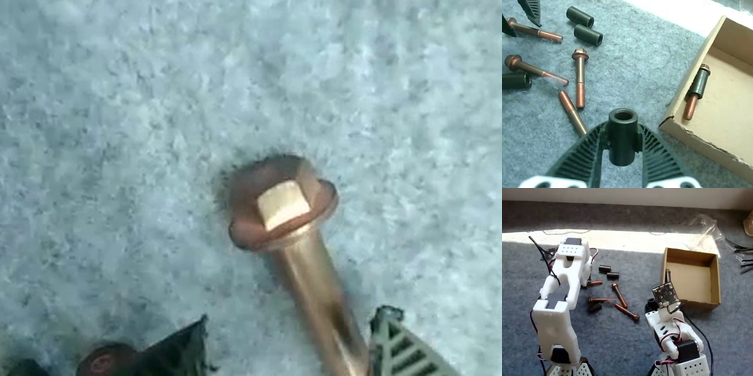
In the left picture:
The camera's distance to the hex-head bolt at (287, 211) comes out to 112 mm.
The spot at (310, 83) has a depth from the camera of 118 mm.
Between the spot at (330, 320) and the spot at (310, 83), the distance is 44 mm.
